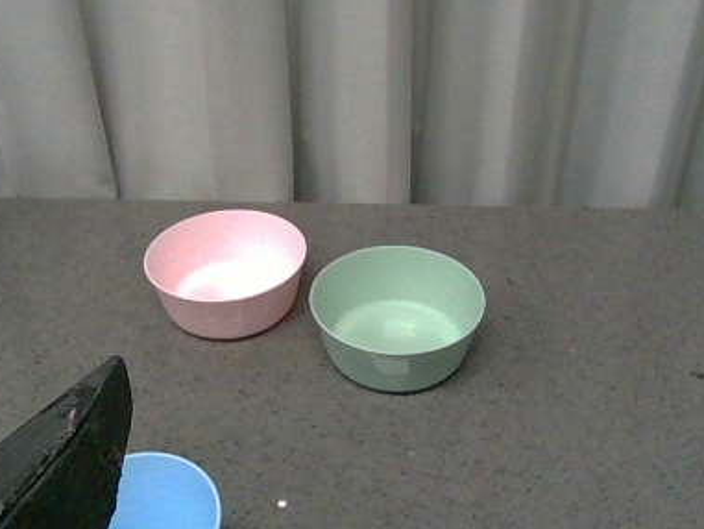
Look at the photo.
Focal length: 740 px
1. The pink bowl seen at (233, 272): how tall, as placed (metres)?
I'd say 0.044 metres.
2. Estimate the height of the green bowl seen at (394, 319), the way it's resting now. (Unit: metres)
It stands 0.042 metres high.
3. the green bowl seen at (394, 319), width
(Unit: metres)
Somewhere near 0.116 metres.
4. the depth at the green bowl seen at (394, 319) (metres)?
0.558 metres or so.
